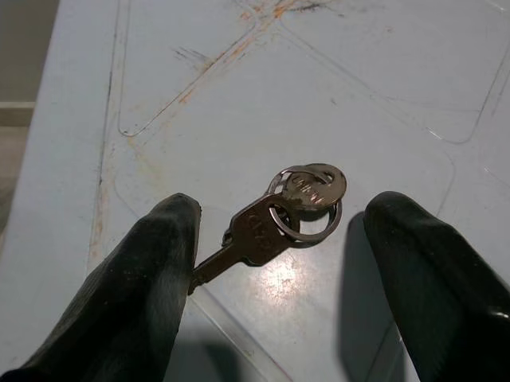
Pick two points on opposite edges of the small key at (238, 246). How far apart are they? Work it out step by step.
Actual size ≈ 3.9 cm
Opposite edges: (192, 277), (293, 210)
Apparent size = √((293 − 192)² + (277 − 210)²) = 121 px
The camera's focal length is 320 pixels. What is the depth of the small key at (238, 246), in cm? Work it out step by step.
Depth = focal length × actual size / apparent size = 320 × 3.9 / 121 = 10.3 cm
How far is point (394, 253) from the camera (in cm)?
8.4
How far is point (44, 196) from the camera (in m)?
0.102
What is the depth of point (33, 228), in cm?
9.7
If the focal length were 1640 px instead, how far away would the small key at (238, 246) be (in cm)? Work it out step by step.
Depth = focal length × actual size / apparent size = 1640 × 3.9 / 121 = 52.9 cm
